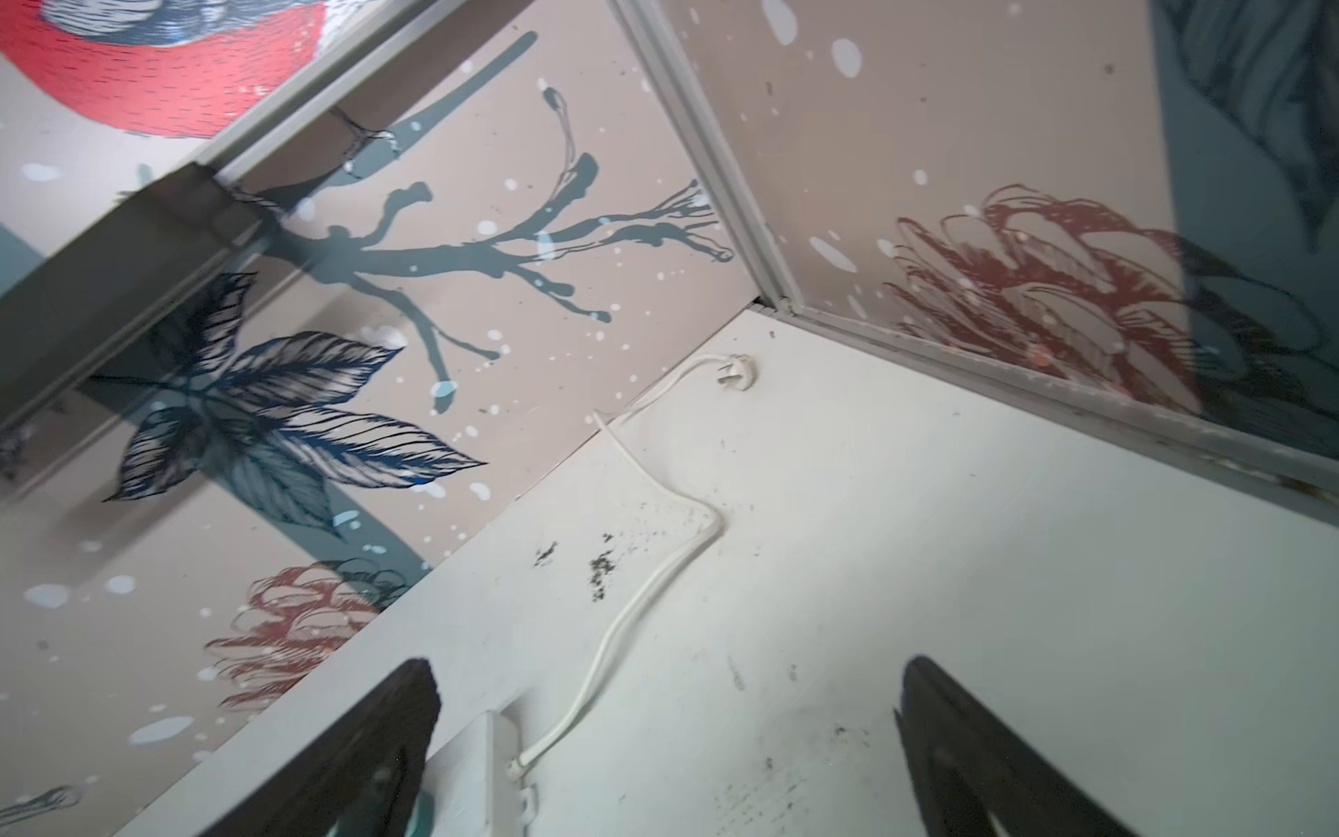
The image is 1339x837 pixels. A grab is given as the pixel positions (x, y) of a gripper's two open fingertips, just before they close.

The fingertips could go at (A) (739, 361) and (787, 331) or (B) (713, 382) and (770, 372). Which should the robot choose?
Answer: B

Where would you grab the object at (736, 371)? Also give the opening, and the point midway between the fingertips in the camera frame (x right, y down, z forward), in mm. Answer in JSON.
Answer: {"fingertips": [[716, 392], [764, 360]], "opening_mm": 56, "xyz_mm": [73, -32, 471]}

